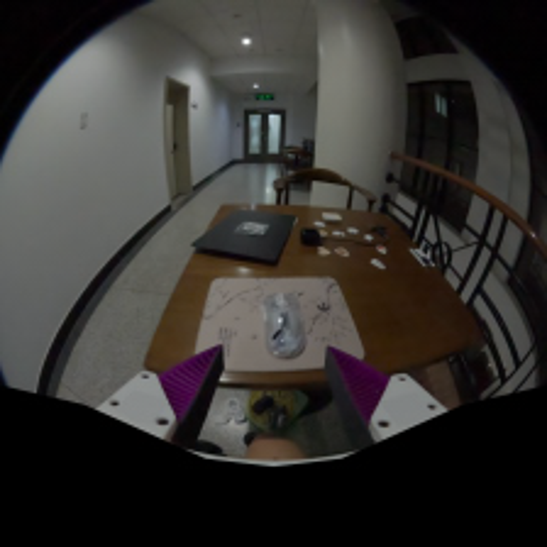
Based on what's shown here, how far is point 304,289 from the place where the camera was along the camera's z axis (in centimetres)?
42.6

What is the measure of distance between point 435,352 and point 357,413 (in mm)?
347

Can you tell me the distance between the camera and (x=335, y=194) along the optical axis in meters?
1.78

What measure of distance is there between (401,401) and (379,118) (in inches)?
71.91

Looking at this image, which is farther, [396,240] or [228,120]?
[228,120]

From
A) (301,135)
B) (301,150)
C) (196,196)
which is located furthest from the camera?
(301,135)

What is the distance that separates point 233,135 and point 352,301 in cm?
726.4

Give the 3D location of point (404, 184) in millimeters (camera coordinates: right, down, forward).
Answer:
(3640, -2467, 4773)

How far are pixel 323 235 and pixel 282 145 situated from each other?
22.314 feet

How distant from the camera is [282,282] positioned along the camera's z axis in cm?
44.2

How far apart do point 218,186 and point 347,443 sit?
447.9 centimetres

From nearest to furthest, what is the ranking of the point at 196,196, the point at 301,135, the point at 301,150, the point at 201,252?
the point at 201,252
the point at 196,196
the point at 301,150
the point at 301,135

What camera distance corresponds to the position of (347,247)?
0.58m

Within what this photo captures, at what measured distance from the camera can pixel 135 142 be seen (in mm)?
1571

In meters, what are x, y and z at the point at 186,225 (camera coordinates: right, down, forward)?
(-1.075, -0.579, 2.451)

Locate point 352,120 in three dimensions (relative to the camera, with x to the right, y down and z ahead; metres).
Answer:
(0.618, -1.187, 1.266)

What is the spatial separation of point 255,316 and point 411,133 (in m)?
6.52

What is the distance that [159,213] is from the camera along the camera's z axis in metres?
2.52

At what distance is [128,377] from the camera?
0.88 metres

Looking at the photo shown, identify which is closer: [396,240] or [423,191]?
[396,240]

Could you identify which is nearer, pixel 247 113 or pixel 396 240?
pixel 396 240

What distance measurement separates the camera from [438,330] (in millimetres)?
327

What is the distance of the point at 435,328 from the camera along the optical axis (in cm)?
33.2
